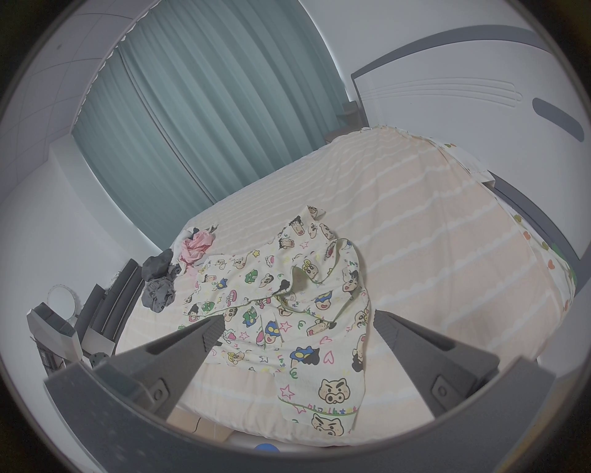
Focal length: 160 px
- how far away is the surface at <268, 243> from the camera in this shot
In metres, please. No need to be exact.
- 0.52 m
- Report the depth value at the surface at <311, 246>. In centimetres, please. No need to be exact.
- 42 cm
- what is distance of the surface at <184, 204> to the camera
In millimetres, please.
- 1734 mm
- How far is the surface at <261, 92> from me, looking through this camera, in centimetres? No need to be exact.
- 107 cm
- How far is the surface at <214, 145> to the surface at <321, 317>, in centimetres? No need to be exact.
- 171 cm
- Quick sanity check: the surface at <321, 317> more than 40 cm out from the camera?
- no
